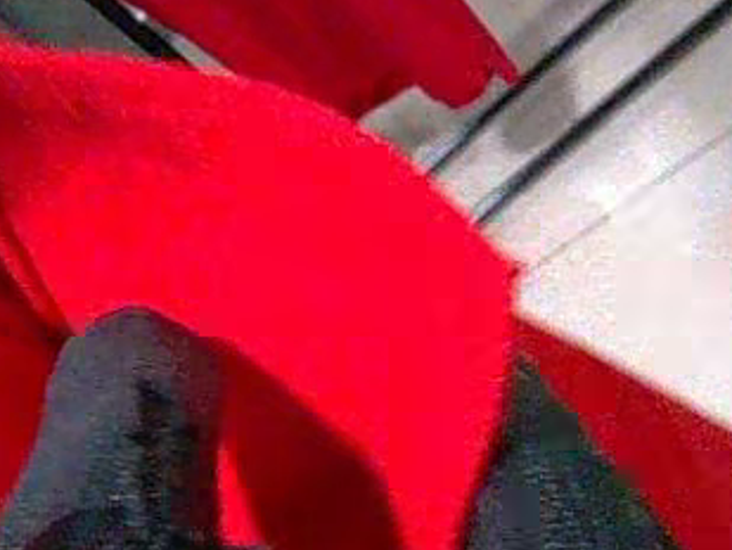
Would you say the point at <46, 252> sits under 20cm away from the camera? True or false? True
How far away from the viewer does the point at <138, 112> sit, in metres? 0.096m
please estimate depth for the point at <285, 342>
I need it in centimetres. 8.7cm
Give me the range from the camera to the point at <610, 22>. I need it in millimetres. 1144mm
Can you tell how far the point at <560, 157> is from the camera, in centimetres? 111.0cm
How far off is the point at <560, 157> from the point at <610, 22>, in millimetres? 174mm
